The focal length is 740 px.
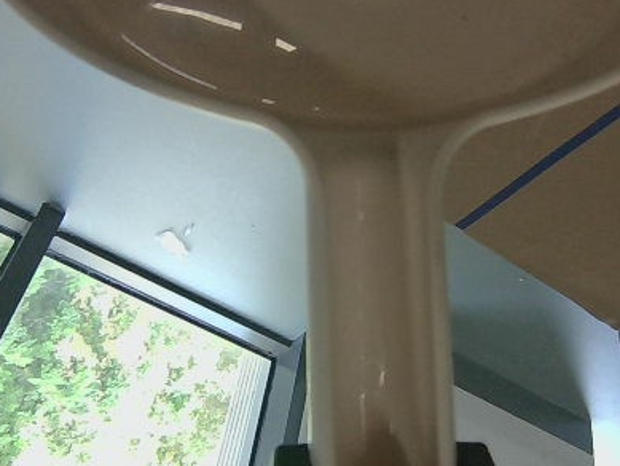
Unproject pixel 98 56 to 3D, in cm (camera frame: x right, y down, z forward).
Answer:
(-4.9, -4.1, 17.2)

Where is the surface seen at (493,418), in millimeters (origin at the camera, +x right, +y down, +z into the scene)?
(521, 527, 2098)

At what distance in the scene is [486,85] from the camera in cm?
21.4

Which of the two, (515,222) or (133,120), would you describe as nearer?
(515,222)

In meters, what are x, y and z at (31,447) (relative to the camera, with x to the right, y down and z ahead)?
(-0.689, 0.530, 1.842)

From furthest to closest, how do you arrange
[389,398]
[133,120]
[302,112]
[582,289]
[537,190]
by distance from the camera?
[133,120]
[582,289]
[537,190]
[302,112]
[389,398]

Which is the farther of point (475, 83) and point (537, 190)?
point (537, 190)

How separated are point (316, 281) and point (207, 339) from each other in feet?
6.90

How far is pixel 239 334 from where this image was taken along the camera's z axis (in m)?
2.20

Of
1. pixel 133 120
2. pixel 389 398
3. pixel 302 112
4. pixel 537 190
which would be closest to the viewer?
pixel 389 398

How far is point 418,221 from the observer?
0.16 m

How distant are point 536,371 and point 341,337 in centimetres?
209.0

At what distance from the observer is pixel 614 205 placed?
0.59 meters

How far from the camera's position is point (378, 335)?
150 mm

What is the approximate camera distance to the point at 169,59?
0.692 ft

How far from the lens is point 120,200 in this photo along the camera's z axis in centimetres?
185.8

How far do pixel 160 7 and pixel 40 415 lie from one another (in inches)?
73.13

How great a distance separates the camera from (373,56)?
8.65 inches

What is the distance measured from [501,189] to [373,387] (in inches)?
18.78

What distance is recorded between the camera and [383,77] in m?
0.22

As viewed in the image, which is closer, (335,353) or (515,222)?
(335,353)

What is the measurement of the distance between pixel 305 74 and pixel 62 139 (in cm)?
162.0

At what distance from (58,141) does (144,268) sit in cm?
47.4
